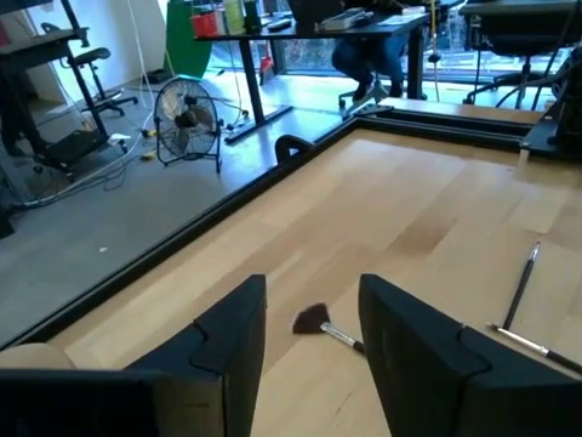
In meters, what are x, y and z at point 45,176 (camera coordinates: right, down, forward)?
(-2.047, -0.350, 3.131)

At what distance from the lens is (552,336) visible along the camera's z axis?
367 mm

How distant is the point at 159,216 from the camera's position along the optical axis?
2.391 metres

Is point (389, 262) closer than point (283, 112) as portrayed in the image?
Yes

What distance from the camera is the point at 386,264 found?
0.475m

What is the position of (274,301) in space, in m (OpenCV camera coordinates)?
(-0.020, 0.095, 0.451)

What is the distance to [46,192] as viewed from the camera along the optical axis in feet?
9.569

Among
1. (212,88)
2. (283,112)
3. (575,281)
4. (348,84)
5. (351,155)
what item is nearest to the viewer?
(575,281)

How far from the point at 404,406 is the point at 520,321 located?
0.368 metres

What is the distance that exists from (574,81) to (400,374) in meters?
0.620

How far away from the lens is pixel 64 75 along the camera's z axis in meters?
4.032

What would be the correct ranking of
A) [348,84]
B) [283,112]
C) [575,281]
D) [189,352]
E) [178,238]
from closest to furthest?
[189,352] → [575,281] → [178,238] → [283,112] → [348,84]

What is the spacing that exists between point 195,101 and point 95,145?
3.524 ft

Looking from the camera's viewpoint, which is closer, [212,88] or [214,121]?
[214,121]

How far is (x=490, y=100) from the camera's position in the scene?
8.656 feet

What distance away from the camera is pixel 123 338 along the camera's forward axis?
1.431 feet

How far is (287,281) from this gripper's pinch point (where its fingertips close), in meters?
0.370

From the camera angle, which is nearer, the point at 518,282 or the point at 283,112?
the point at 518,282

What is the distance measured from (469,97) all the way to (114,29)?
150.68 inches

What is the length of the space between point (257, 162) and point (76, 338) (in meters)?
2.429

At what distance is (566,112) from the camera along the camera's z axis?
1.890ft

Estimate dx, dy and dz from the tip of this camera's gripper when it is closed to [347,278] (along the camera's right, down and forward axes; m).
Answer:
(0.062, 0.050, 0.355)

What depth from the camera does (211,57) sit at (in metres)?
4.601

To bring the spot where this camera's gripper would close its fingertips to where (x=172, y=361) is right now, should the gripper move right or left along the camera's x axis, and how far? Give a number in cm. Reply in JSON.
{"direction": "left", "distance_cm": 2.1}

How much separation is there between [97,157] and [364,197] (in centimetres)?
330.3

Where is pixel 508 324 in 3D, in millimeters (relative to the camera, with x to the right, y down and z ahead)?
(204, 100, 382)

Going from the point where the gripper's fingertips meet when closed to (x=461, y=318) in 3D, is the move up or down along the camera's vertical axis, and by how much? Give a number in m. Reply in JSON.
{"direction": "down", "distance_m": 0.078}
